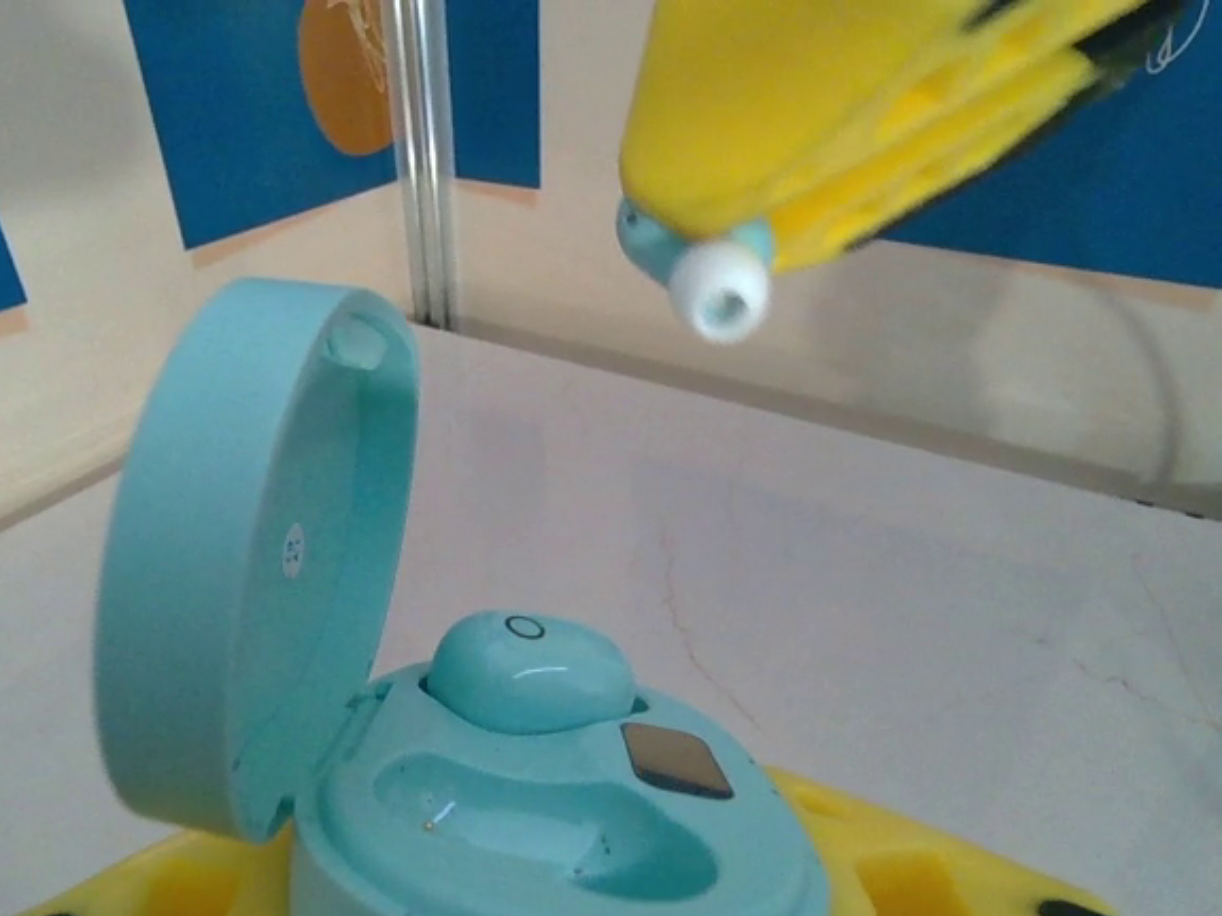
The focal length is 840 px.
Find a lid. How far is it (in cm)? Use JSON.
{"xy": [232, 647], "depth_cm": 5.0}
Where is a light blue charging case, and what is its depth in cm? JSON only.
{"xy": [534, 840], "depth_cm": 6.3}
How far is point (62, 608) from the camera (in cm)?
47.9
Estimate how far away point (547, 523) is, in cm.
54.6
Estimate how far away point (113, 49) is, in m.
0.543
